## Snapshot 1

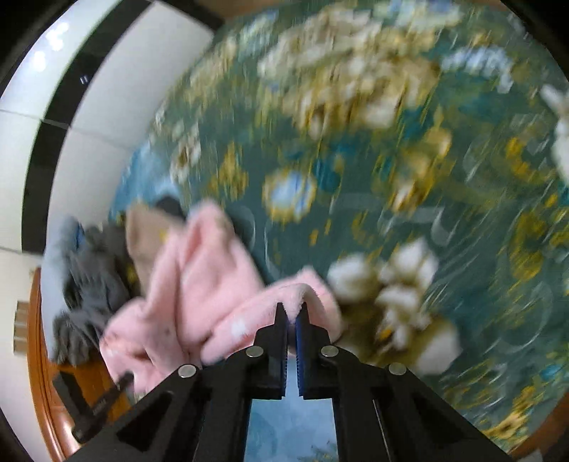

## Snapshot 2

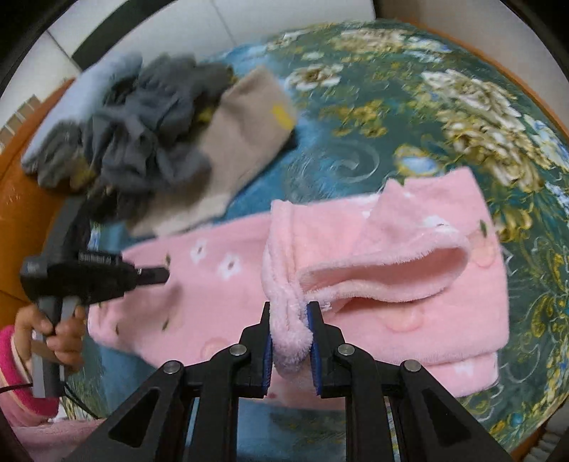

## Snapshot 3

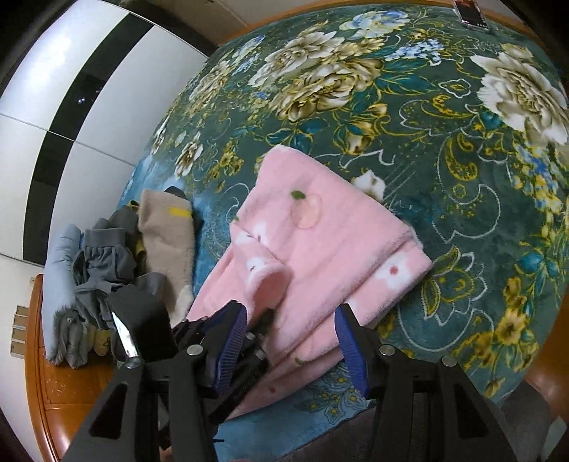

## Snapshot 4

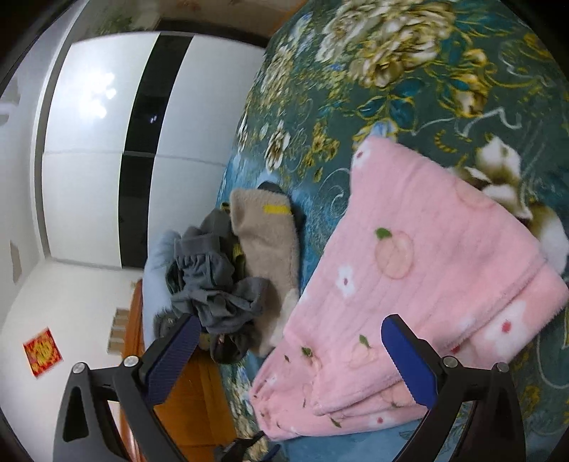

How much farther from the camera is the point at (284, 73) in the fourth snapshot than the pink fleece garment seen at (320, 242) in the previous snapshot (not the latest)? 0.367 meters.
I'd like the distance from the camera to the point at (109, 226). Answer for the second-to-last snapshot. Approximately 0.363 meters.
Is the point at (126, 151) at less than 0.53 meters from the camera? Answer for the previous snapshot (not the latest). No.
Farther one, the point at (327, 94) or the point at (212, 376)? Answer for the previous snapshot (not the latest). The point at (327, 94).
